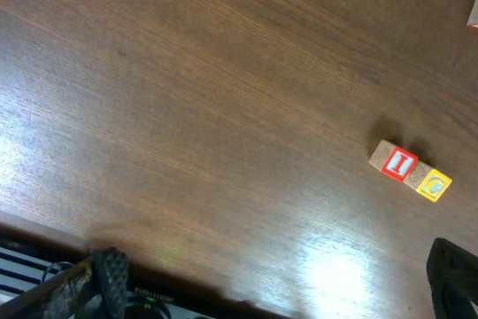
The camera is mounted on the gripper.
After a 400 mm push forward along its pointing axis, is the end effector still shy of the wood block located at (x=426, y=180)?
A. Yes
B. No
B
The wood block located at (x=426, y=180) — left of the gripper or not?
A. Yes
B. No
B
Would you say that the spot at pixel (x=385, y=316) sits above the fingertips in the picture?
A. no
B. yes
A
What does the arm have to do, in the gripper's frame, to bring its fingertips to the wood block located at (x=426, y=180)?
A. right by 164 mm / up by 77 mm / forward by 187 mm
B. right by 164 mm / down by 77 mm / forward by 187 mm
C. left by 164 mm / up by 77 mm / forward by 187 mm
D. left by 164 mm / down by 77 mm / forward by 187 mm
B
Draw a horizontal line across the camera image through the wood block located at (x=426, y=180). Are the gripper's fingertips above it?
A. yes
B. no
B
